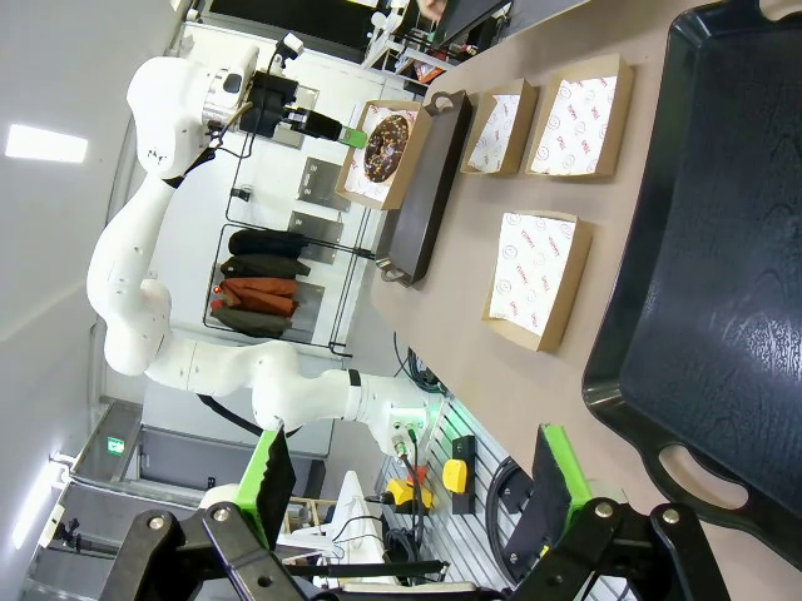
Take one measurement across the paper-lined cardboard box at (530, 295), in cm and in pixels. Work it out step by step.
Real size ~ 15.2 cm
Edges: (518, 343), (553, 211)
Size in pixels = sqrt((553 - 518)**2 + (343 - 211)**2) = 137 px
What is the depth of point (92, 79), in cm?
228.2
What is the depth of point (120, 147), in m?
3.17
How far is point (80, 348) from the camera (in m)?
3.26
